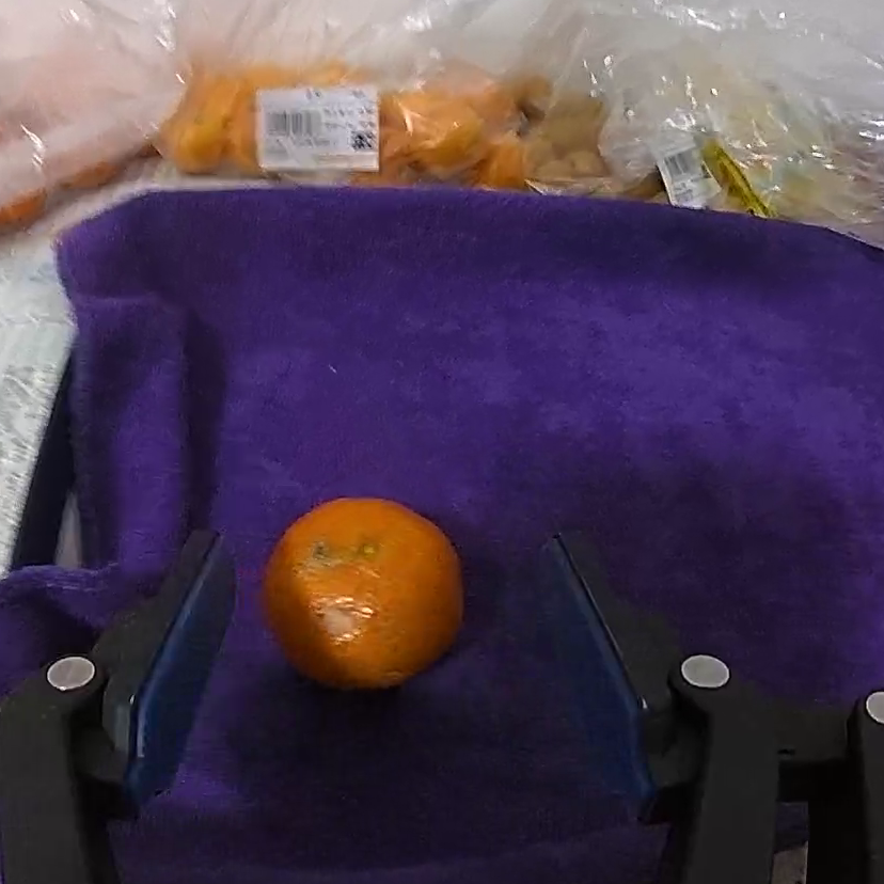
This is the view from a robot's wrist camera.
### For a two-finger grasp, how wide is the mandarin at [362, 605]?
The mandarin at [362, 605] has a width of 41 millimetres.

### Is the purple towel at [504, 362] nearer the camera than the mandarin at [362, 605], or is it the reverse?
Looking at the purple towel at [504, 362] and the mandarin at [362, 605], what sits nearer the lens is the mandarin.

